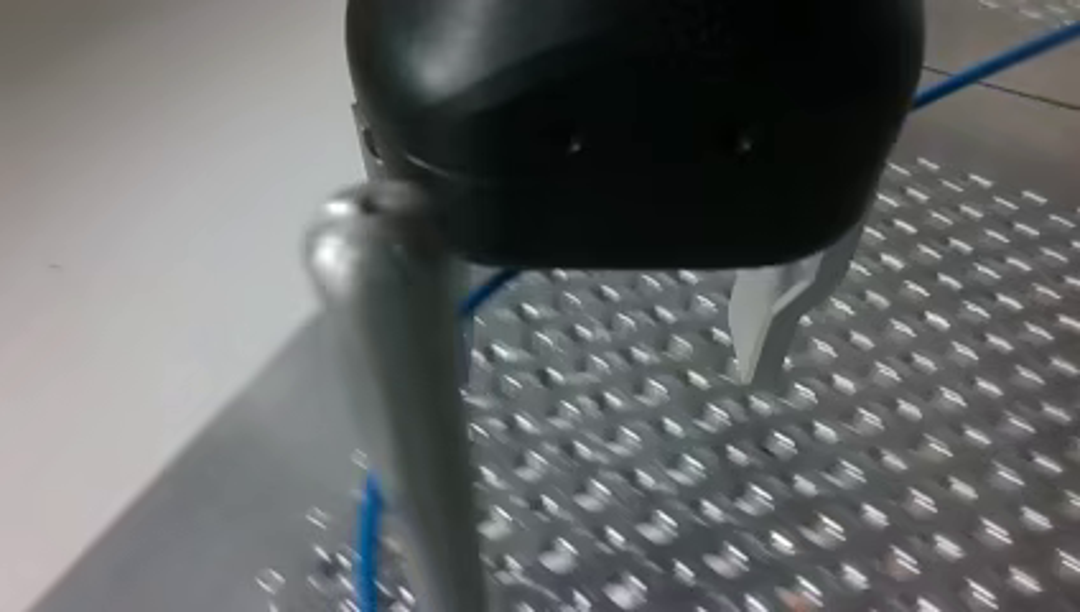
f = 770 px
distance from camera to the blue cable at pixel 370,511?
0.21 meters.
